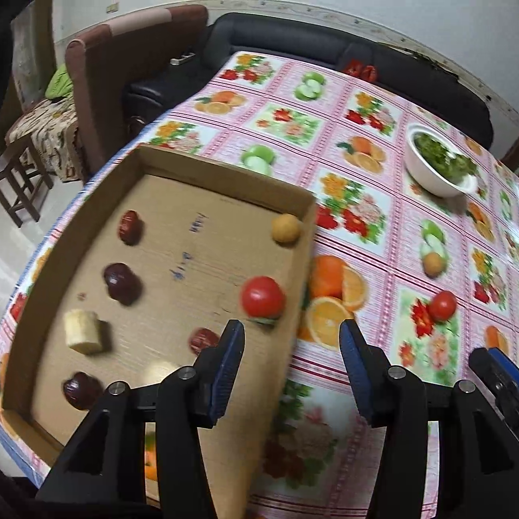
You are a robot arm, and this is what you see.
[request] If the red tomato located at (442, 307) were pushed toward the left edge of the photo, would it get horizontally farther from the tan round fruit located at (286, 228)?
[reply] no
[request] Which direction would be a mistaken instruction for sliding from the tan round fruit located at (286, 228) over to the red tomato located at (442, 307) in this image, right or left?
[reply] left
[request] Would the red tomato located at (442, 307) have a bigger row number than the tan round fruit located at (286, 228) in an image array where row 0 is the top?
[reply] yes
